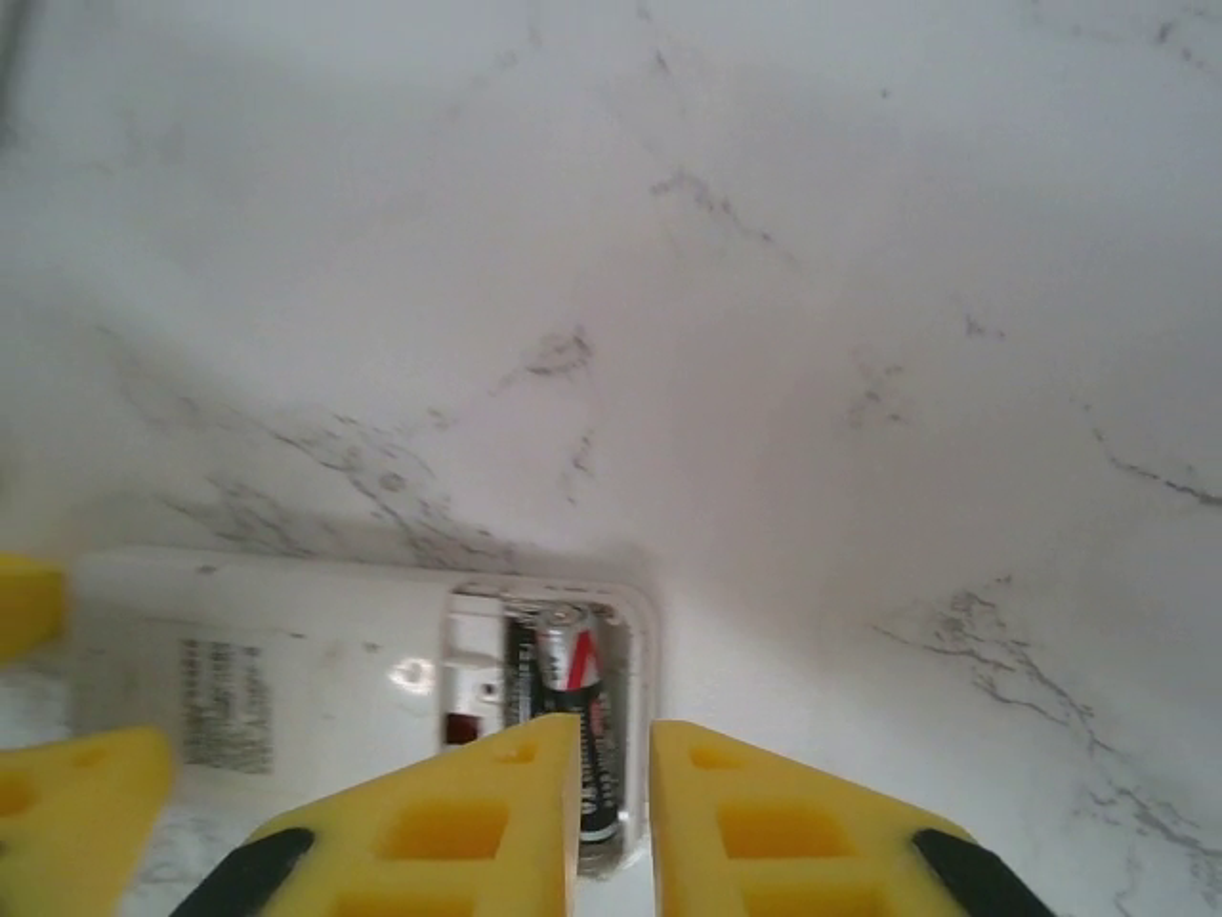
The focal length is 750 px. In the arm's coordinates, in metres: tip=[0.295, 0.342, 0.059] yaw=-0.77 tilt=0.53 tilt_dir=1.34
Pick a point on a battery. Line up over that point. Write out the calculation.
Battery: at (568, 669)
Going straight down, the gripper lands at: (689, 666)
Offset right in the picture: about -0.020 m
Offset up in the picture: about 0.000 m
Picture right, in the arm's axes = (cos(yaw), sin(yaw)) = (cos(-0.77), sin(-0.77)) = (0.718, -0.696)
Picture up, in the arm's axes = (-sin(yaw), cos(yaw)) = (0.696, 0.718)
Move = offset right * picture right + offset up * picture up = -0.020 * (0.718, -0.696) + 0.000 * (0.696, 0.718) = (-0.014, 0.014) m
Goal = tip + move = (0.295, 0.342) + (-0.014, 0.014) = (0.281, 0.356) m
Length of the move = sqrt((-0.014)^2 + 0.014^2) = 0.01980 m
Lined up before moving (within 0.02 m)? 0.01980 < 0.02, so yes
